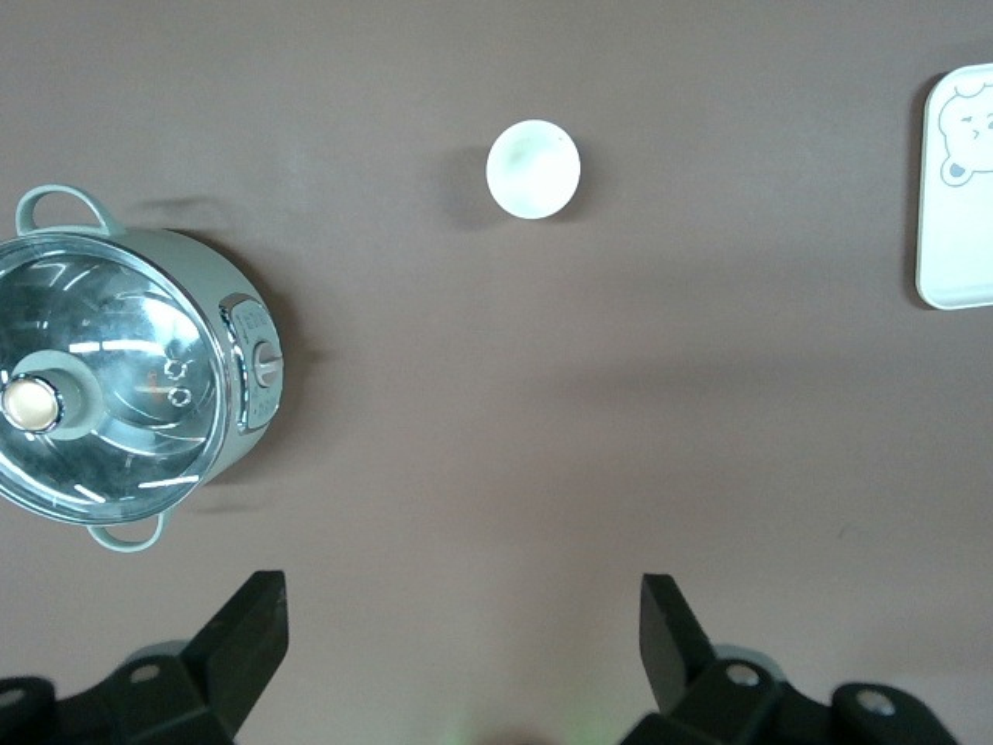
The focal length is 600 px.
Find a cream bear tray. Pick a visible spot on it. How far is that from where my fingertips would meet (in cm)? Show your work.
Where the fingertips would meet: pixel (463, 606), depth ≈ 16.4 cm
Cream bear tray: pixel (956, 163), depth ≈ 56.6 cm
Ahead = object depth - fingertip depth = 56.6 - 16.4 = 40.2 cm
Right of the fingertips ≈ 44.2 cm
Down from the fingertips ≈ -26.7 cm
Straight-line distance = √(ahead² + right² + down²) = √(40.2² + 44.2² + (-26.7)²) = 65.4 cm
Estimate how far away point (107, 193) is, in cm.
57.5
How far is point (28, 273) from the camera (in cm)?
46.8
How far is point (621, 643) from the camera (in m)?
0.686
